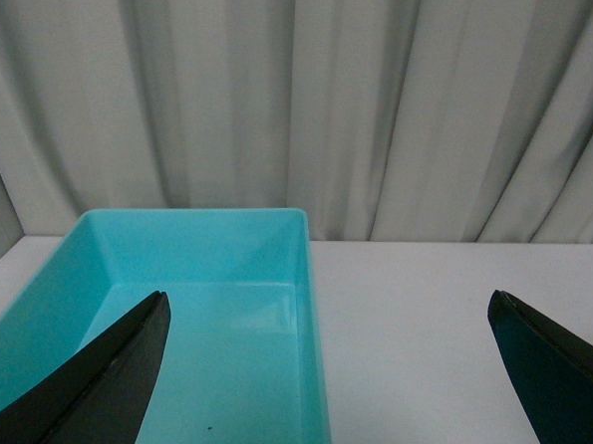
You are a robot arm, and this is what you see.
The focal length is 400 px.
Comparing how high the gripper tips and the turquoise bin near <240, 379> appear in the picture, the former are higher.
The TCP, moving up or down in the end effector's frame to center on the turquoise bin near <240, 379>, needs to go 10 inches down.
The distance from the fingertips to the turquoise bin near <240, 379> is 12 inches.
